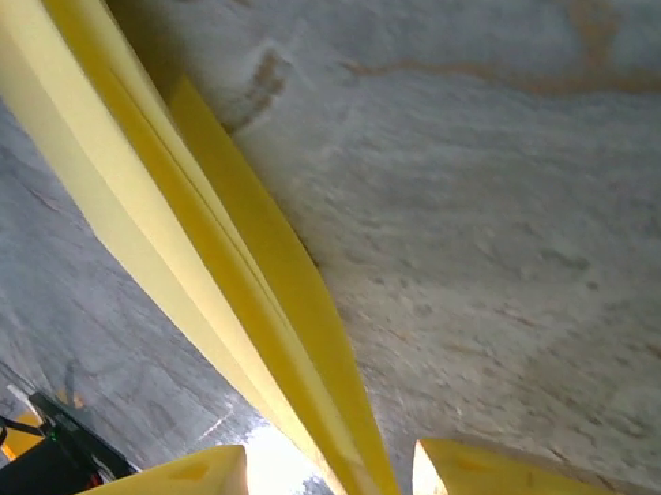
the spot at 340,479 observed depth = 9.1 cm.
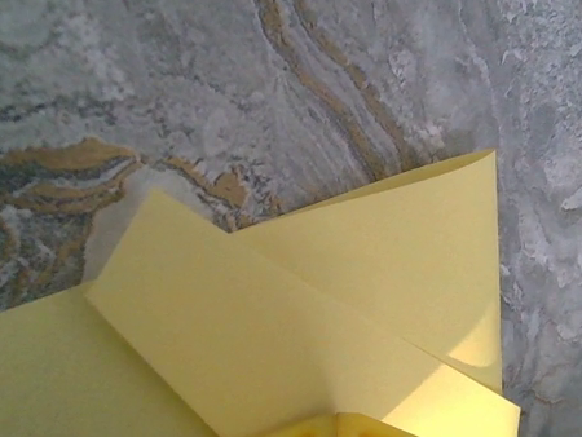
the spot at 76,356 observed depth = 6.5 cm.
